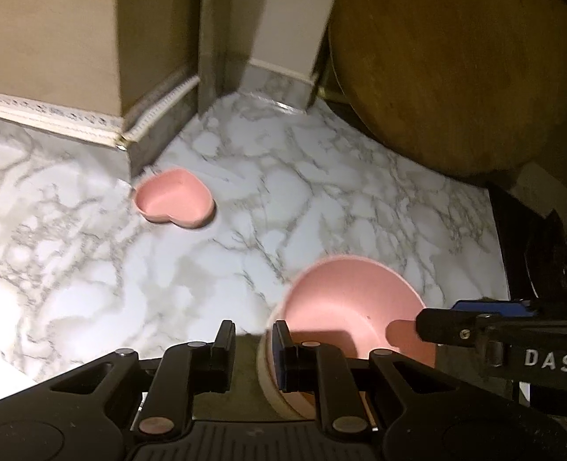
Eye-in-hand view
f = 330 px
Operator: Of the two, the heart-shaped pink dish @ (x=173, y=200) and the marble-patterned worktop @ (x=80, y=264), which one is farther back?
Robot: the heart-shaped pink dish
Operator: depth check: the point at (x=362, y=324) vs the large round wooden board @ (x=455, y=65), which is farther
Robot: the large round wooden board @ (x=455, y=65)
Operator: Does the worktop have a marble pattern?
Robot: Yes, the worktop has a white and grey marble pattern.
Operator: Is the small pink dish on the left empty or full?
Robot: Empty
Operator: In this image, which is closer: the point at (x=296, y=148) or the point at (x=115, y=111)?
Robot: the point at (x=115, y=111)
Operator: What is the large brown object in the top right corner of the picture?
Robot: It is a large, round, brown object that looks like a wooden board.
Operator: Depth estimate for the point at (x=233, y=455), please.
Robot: approx. 4.9 centimetres
